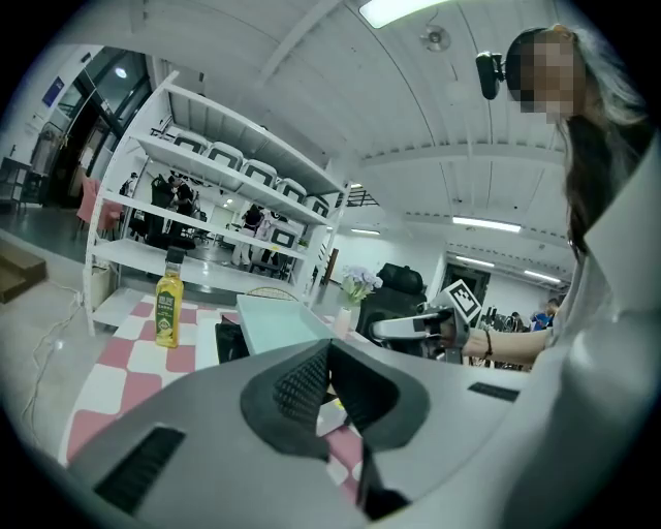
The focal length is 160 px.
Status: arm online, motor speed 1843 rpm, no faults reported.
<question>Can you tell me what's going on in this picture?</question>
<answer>A wide-angle view past a gripper shows a table with a pink and white checked cover, a bottle of yellow liquid, a pale green tray-like object and some flowers, with white shelves behind and a person on the right.</answer>
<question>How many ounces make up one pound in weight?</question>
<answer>There are 16 ounces in one pound.</answer>
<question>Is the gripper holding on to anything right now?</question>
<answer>No, it looks empty</answer>
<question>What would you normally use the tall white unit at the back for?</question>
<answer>Storing things on shelves</answer>
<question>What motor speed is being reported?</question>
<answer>The reported motor speed is 1843 rpm.</answer>
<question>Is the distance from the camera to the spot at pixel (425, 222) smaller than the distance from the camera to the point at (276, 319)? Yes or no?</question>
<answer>No</answer>
